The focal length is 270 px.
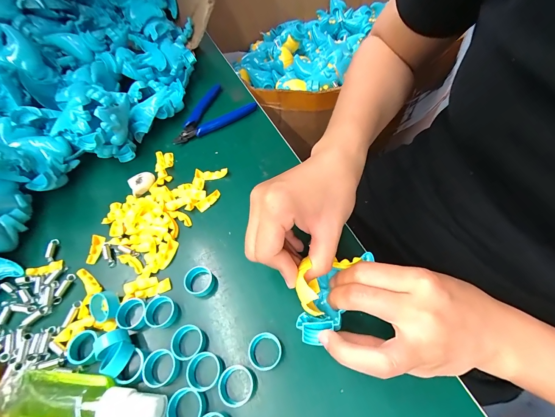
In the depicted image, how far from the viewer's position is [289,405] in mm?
199

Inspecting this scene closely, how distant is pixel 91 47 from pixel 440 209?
1.702 ft

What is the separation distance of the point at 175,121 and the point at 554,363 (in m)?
0.459

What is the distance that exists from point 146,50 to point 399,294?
46.8 centimetres

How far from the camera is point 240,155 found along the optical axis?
0.330m

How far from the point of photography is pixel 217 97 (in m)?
0.402

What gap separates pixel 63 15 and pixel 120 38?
98 millimetres

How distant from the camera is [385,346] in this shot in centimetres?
16.5

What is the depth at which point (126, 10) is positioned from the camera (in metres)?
0.440

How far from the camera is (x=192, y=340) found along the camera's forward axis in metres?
0.232

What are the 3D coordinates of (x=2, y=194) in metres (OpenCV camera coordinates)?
(-0.294, -0.015, 0.287)

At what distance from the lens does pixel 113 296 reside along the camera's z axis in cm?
24.2

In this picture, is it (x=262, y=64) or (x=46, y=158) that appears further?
(x=262, y=64)

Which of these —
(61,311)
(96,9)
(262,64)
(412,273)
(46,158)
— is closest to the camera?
(412,273)

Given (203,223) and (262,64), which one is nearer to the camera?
(203,223)

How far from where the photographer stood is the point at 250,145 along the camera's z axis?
1.103 feet

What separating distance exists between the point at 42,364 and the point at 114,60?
386 mm

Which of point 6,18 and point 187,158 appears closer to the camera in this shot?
point 187,158

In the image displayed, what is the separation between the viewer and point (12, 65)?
1.111 ft

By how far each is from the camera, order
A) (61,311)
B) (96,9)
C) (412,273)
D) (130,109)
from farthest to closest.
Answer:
(96,9), (130,109), (61,311), (412,273)

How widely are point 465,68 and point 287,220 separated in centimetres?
20.8

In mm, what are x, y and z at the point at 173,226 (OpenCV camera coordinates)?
(-109, 19, 282)

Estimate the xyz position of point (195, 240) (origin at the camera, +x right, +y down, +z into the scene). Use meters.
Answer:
(-0.085, 0.033, 0.277)
